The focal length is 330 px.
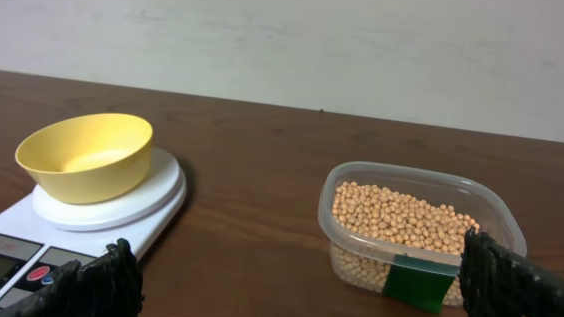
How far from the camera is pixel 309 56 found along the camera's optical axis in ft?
1.89

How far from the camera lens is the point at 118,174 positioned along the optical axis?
0.30 m

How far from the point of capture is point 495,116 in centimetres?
55.6

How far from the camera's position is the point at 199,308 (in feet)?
0.87

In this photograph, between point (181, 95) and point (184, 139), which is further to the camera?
point (181, 95)

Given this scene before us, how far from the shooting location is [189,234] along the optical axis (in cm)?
33.5

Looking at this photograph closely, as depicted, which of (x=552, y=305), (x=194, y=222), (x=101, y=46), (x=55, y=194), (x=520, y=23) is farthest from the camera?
(x=101, y=46)

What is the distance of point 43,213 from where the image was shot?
310mm

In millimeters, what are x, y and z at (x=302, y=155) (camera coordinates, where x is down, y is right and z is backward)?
(-5, 31, -481)

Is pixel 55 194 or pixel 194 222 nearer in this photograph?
pixel 55 194

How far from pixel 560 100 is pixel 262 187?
517 mm

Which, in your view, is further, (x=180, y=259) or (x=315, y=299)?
(x=180, y=259)

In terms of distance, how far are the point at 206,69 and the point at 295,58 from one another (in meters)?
0.18

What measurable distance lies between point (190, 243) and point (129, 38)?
1.590 ft

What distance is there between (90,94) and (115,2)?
183mm

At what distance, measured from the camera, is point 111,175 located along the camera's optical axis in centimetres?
29.7

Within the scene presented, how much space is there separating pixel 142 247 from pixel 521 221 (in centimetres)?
41.3

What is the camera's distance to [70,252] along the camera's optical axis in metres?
0.28

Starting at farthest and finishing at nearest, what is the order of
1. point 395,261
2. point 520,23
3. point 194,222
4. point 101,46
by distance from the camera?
point 101,46
point 520,23
point 194,222
point 395,261

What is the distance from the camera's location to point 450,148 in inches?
20.38

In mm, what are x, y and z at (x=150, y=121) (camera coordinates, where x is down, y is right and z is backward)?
(-63, -222, -555)

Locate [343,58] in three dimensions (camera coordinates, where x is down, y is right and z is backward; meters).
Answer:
(-0.175, 0.108, -0.564)

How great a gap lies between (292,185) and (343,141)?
0.15 m
